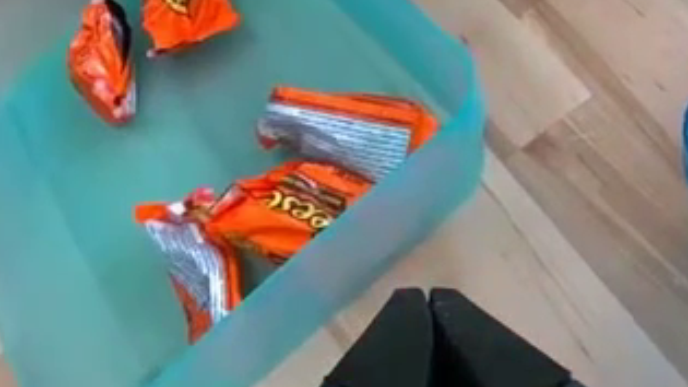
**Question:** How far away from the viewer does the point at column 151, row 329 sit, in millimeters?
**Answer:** About 310 mm from the camera.

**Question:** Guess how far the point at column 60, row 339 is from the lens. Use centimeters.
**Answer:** Somewhere near 27.8 cm.

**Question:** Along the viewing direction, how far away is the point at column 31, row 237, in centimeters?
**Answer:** The depth is 31.7 cm.

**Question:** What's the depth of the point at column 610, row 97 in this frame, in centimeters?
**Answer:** Around 27.0 cm.

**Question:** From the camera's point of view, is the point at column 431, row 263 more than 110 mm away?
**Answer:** yes

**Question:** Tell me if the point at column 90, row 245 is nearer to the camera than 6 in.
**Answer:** no

